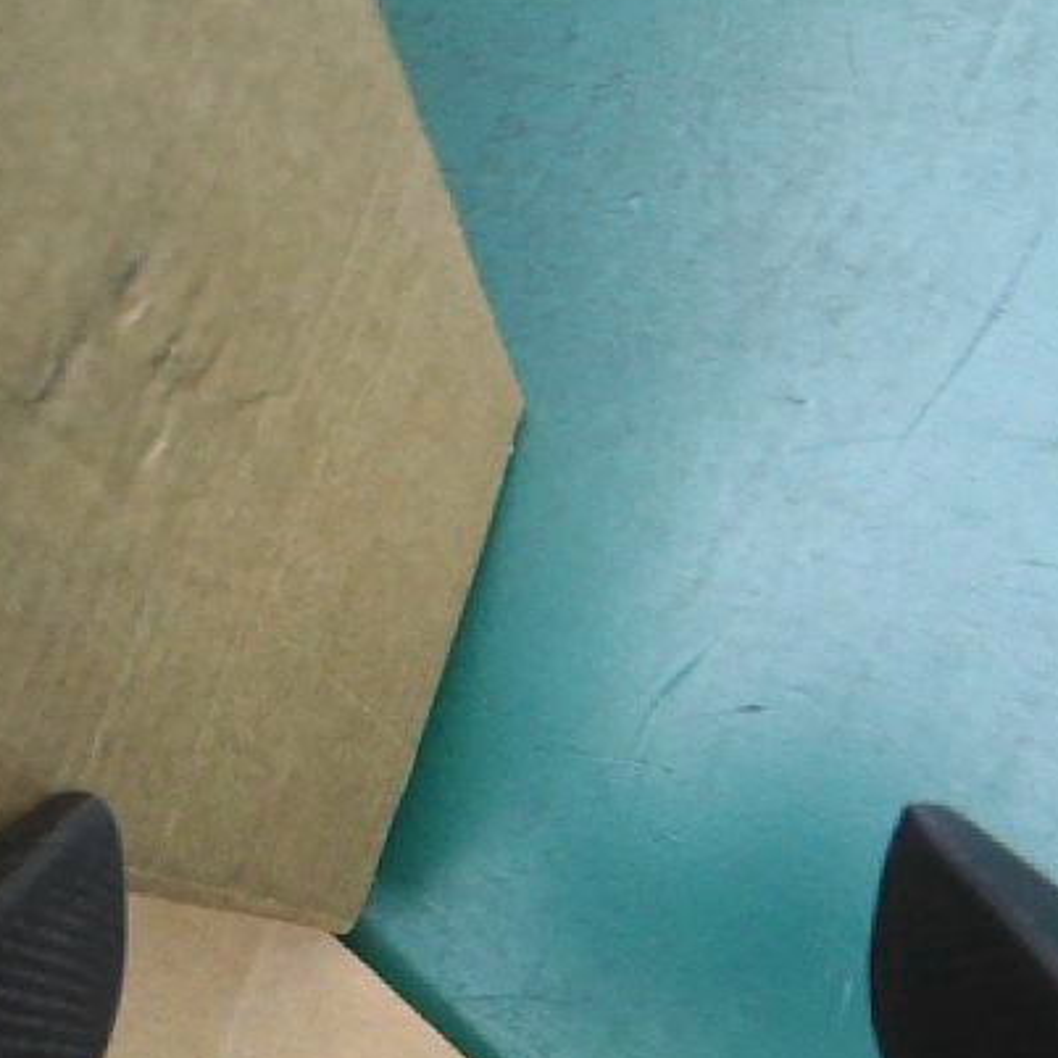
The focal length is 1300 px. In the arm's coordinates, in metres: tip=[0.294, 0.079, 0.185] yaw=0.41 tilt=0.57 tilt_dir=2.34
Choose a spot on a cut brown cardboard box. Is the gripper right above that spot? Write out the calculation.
Cut brown cardboard box: at (80, 393)
Where the gripper would land: (625, 834)
Offset right in the picture ≈ -0.032 m
Offset up in the picture ≈ 0.042 m
Picture right, in the arm's axes = (cos(yaw), sin(yaw)) = (cos(0.41), sin(0.41)) = (0.917, 0.399)
Picture up, in the arm's axes = (-sin(yaw), cos(yaw)) = (-0.399, 0.917)
Move = offset right × picture right + offset up × picture up = -0.032 × (0.917, 0.399) + 0.042 × (-0.399, 0.917) = (-0.046, 0.026) m
Target = tip + move = (0.294, 0.079) + (-0.046, 0.026) = (0.248, 0.105) m
Distance to move = √((-0.046)² + 0.026²) = 0.053 m
Lined up (within 0.02 m)? 0.053 ≥ 0.02, so no
